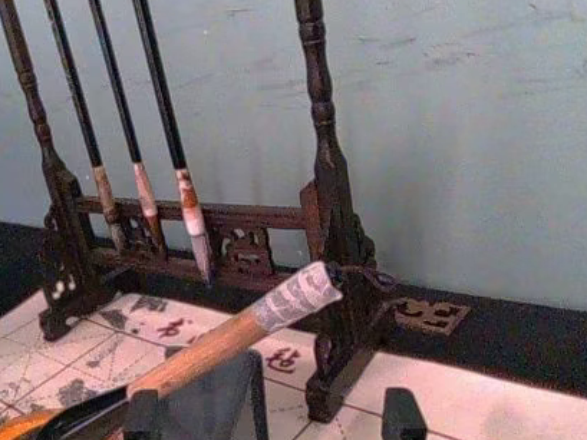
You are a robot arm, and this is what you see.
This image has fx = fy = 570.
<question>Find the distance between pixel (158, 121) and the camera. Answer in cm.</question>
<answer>53.6</answer>
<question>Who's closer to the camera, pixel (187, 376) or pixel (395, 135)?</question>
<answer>pixel (187, 376)</answer>
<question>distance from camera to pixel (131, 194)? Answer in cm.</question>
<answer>59.6</answer>
